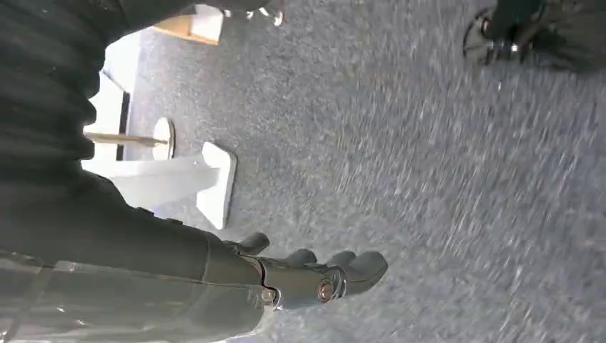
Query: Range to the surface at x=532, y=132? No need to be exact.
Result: 42 cm.
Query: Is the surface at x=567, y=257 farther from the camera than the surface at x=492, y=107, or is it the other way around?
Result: The surface at x=492, y=107.
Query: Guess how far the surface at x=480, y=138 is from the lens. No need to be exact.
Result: 48 cm.
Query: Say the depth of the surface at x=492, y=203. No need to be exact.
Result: 47 cm.
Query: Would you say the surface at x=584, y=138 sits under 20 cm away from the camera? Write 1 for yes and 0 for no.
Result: 0
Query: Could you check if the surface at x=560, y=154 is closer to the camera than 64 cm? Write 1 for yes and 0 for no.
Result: 1
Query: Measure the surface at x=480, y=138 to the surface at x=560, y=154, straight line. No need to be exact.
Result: 10 cm.
